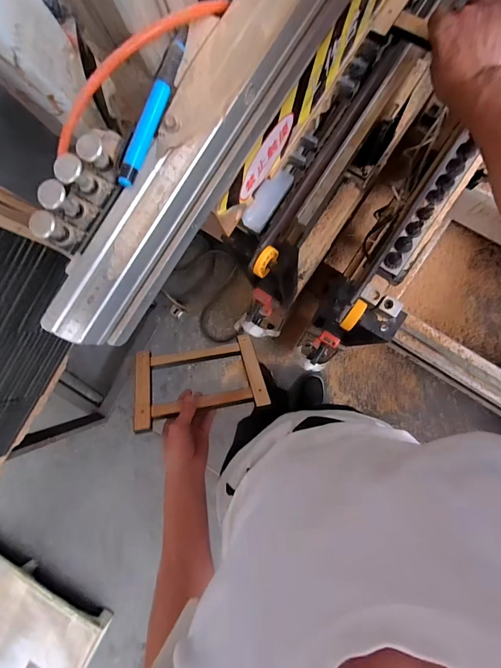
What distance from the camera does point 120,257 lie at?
0.256m

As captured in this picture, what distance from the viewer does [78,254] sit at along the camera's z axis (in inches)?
9.99

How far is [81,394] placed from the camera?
1.592 meters

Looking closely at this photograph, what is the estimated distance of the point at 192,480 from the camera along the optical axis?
0.513m

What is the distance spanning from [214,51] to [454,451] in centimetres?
36.2

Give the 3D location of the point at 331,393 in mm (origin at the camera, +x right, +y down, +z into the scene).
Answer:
(367, 270, 1478)

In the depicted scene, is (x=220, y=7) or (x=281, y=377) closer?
(x=220, y=7)

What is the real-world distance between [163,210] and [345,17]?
0.298 m

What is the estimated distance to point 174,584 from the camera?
17.14 inches

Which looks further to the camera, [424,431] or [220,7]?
[424,431]

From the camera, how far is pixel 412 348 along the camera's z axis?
1.157 meters

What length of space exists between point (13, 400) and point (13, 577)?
1.618 m

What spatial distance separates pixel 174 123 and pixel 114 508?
203.7cm

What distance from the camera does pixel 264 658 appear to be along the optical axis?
173 millimetres

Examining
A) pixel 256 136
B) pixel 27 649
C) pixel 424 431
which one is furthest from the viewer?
pixel 27 649

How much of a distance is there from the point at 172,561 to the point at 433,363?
1.056 metres

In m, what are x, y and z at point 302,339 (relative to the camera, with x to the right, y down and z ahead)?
(0.197, 0.022, 1.241)

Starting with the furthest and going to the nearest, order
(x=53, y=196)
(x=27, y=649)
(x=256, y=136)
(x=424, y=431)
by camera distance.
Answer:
1. (x=27, y=649)
2. (x=424, y=431)
3. (x=256, y=136)
4. (x=53, y=196)

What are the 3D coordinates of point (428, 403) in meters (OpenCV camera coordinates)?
(0.792, 0.309, 1.457)

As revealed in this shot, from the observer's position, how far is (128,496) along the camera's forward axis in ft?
5.859

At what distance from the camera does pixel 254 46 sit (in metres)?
0.243

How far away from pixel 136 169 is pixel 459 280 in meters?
1.596

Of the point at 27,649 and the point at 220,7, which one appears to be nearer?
the point at 220,7
